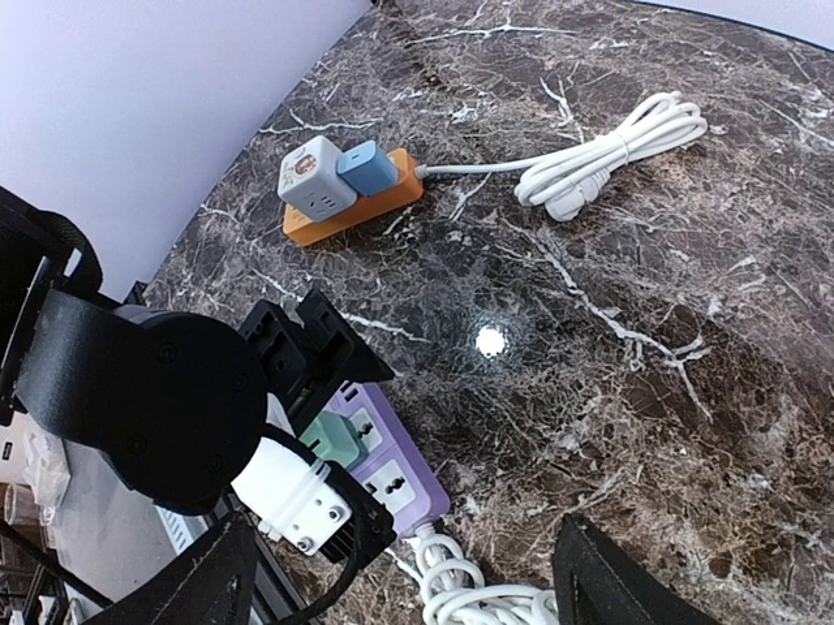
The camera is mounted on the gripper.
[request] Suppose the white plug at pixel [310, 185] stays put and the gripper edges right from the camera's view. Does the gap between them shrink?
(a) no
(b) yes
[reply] a
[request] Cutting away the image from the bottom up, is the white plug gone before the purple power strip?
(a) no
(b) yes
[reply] a
